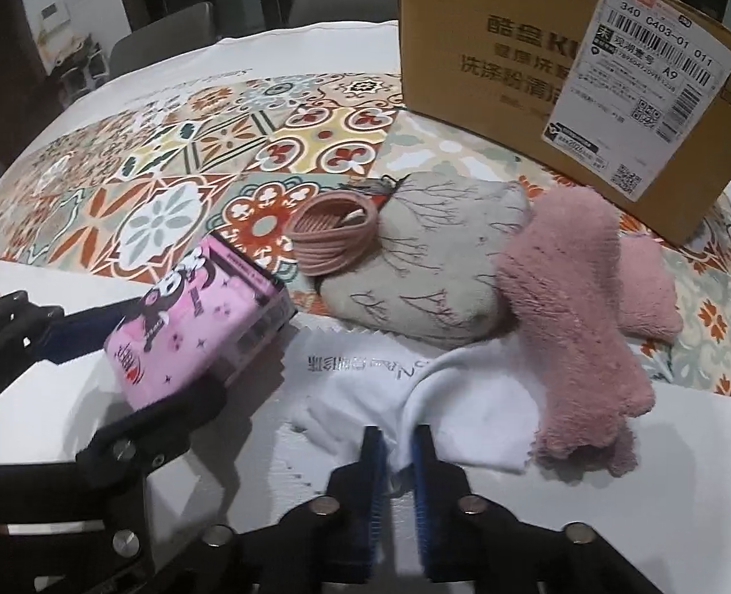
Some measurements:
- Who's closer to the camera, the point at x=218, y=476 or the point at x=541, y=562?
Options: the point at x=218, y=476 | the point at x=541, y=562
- the point at x=541, y=562
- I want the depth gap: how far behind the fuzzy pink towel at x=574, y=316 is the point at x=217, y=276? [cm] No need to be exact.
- 3 centimeters.
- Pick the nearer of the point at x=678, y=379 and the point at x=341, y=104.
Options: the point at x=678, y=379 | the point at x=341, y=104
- the point at x=678, y=379
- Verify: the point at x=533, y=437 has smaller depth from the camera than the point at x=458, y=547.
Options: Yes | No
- No
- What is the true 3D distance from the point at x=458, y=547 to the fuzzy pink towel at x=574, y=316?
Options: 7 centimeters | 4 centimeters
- 7 centimeters
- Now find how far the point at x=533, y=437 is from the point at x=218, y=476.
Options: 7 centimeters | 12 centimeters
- 12 centimeters
